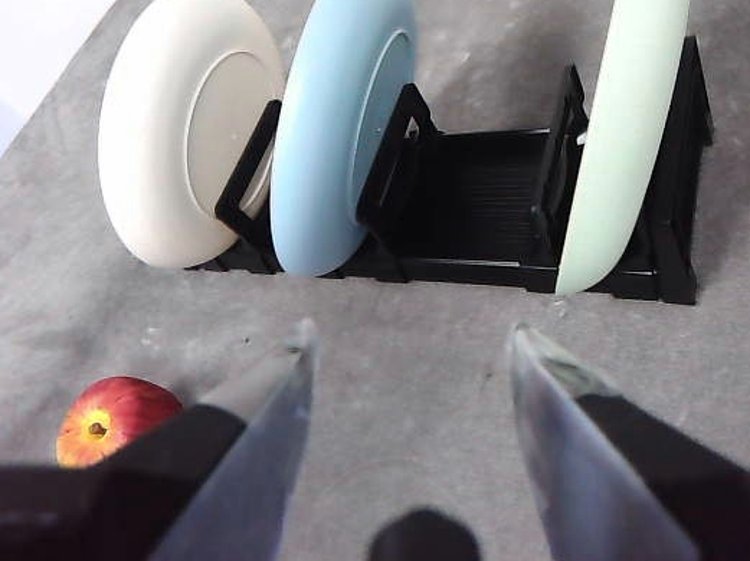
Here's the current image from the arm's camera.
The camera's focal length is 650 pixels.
Query: What depth would a depth sensor at the camera report for the rack near [449, 271] in centimeters?
Result: 40.5 cm.
Query: How far to the side of the end effector does the rack near [449, 271] lie in centimeters?
Result: Right: 2.3 cm.
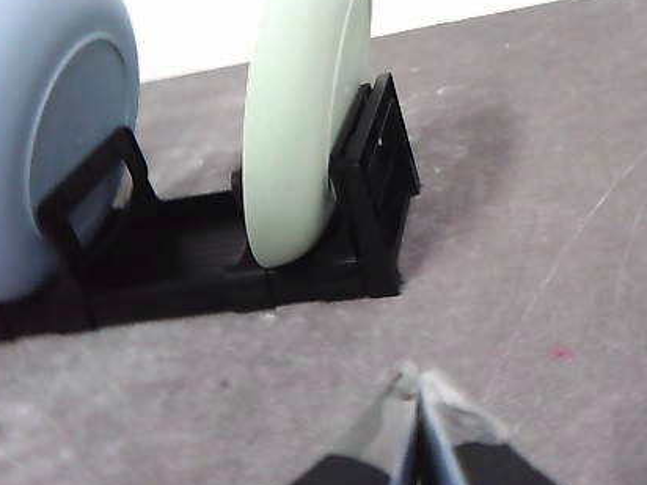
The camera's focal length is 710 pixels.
Query: What depth would a depth sensor at the camera report for the light blue plate near [24, 115] in centimeters?
Result: 33.0 cm.
Query: How far to the side of the end effector does the light blue plate near [24, 115] lie in centimeters?
Result: Left: 18.3 cm.
